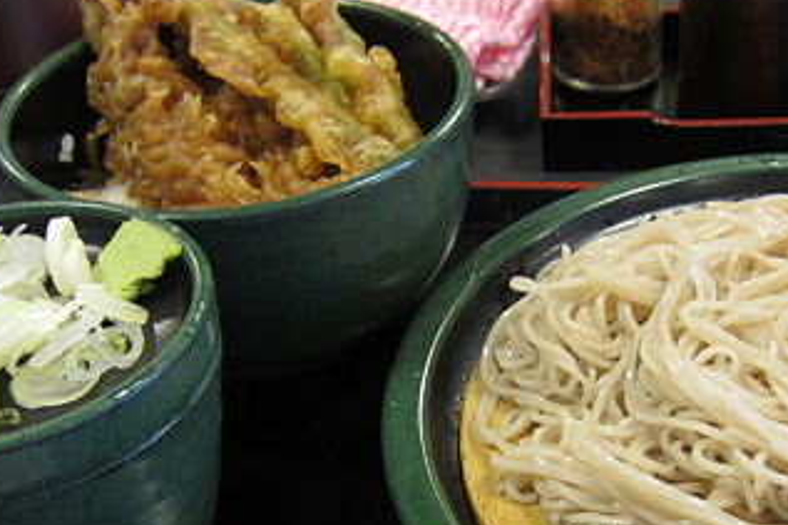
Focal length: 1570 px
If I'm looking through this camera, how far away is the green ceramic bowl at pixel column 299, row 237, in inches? 17
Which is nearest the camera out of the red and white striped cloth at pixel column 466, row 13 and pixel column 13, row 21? pixel column 13, row 21
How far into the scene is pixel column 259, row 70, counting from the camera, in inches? 18
